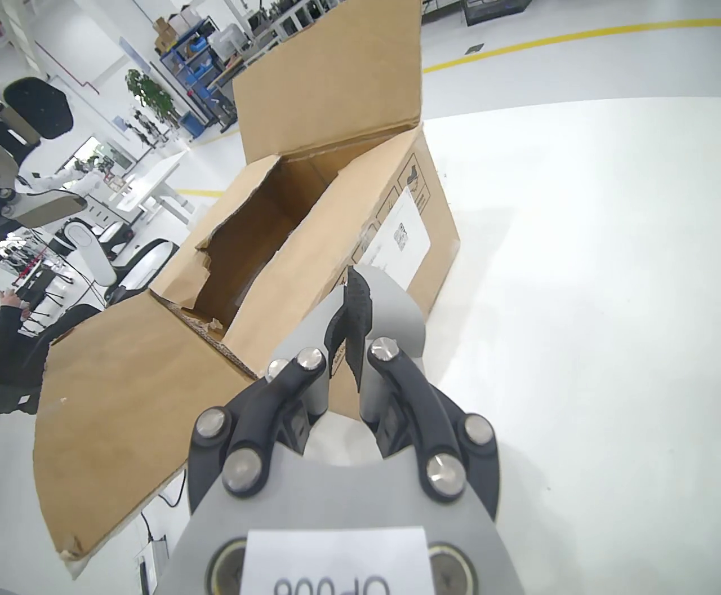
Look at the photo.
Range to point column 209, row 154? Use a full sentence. From the look of it, point column 209, row 154 is 14.5 feet from the camera.
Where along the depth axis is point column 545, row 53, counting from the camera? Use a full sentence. Seen from the camera, point column 545, row 53 lies at a depth of 4.7 feet.
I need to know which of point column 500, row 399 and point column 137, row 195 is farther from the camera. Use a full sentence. From the camera's viewpoint, the farther of point column 500, row 399 and point column 137, row 195 is point column 137, row 195.
